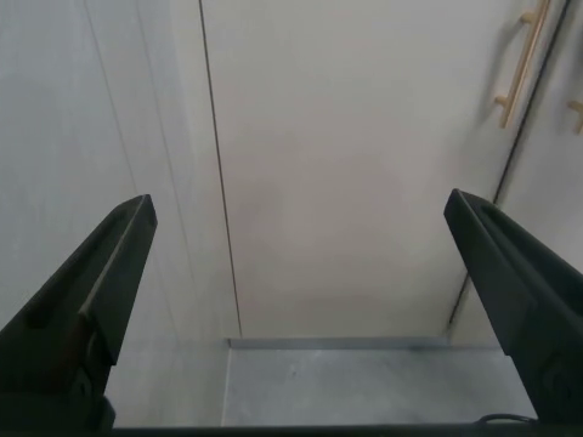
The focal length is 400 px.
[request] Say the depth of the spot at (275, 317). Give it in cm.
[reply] The spot at (275, 317) sits about 76.7 cm away.
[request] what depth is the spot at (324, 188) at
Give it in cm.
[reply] About 58.7 cm.
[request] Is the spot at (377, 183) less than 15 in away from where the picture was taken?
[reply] no
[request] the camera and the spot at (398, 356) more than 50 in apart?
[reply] no
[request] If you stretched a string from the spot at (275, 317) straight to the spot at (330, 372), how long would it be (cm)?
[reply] Roughly 18.7 cm in a straight line.
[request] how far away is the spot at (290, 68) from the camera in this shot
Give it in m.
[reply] I'd say 0.480 m.
